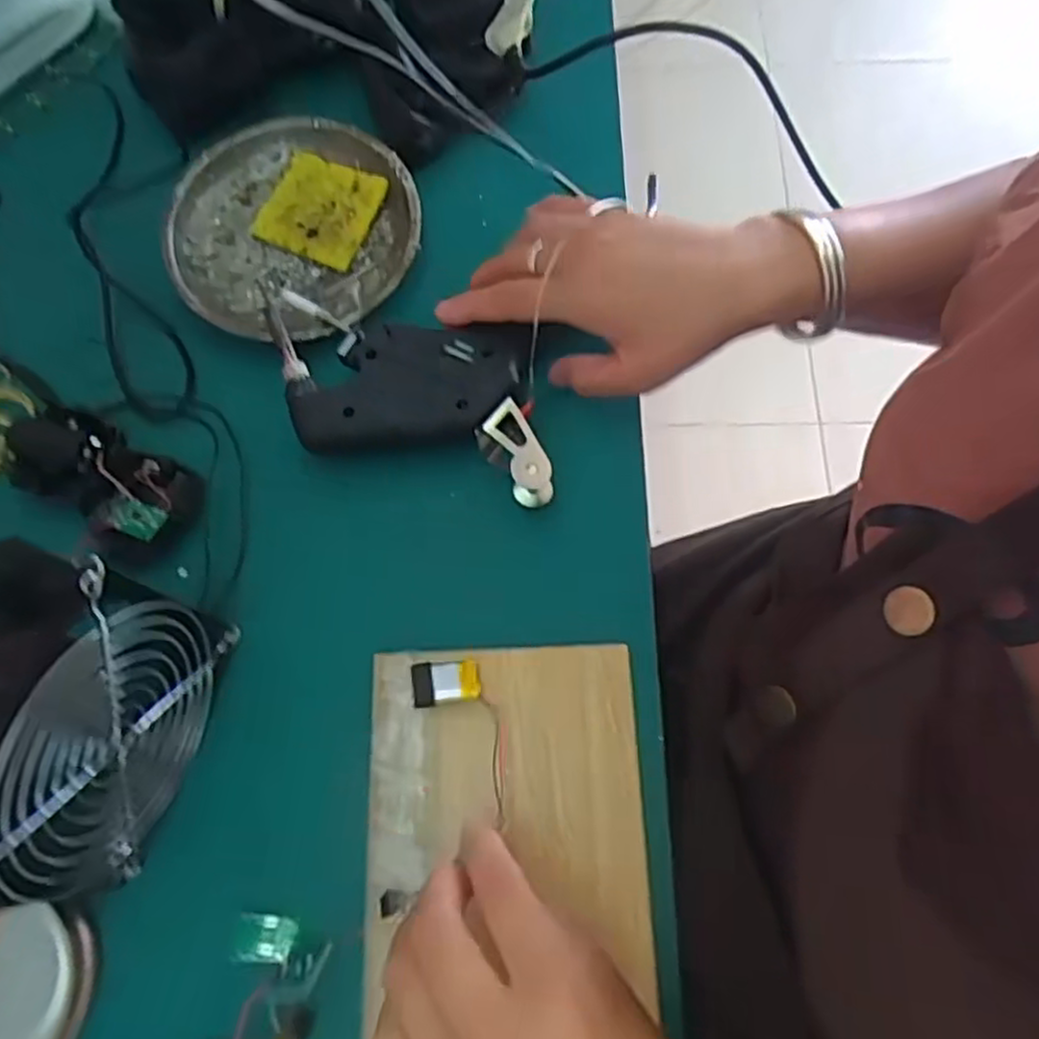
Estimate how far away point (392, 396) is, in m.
0.37
